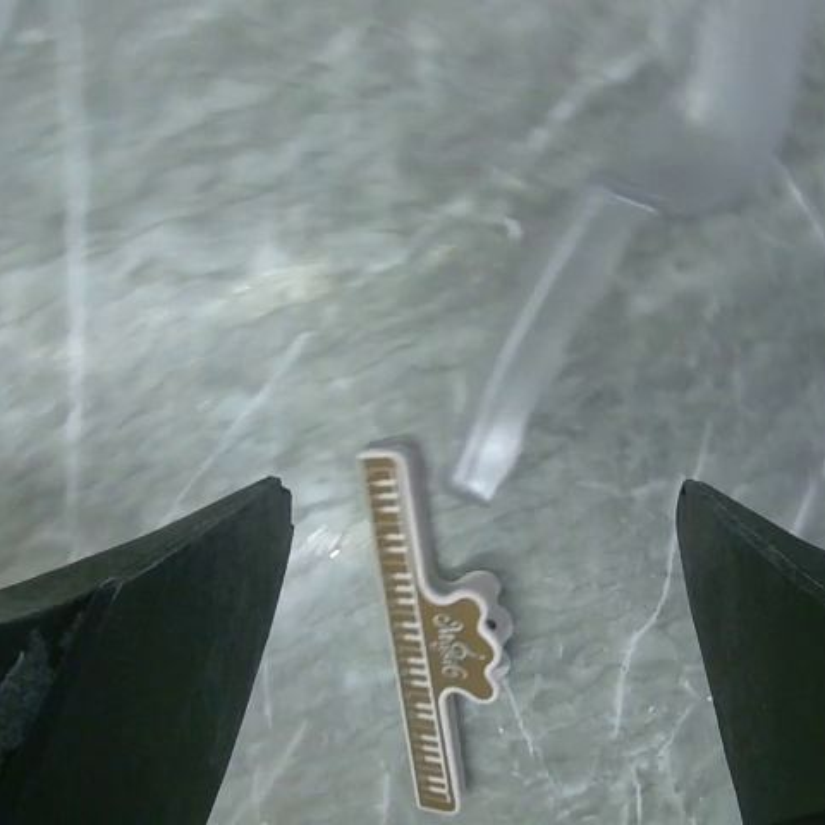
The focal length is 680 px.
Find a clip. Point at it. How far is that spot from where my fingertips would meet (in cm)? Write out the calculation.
Where the fingertips would meet: at (481, 493), depth ≈ 14.9 cm
Clip: at (430, 647), depth ≈ 25.3 cm
Ahead = object depth - fingertip depth = 25.3 - 14.9 = 10.4 cm
Right of the fingertips ≈ -2.3 cm
Down from the fingertips ≈ 7.1 cm
Distance = √(ahead² + right² + down²) = √(10.4² + (-2.3)² + 7.1²) = 12.8 cm
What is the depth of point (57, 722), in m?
0.07
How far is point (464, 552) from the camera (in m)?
0.26
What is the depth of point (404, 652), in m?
0.26
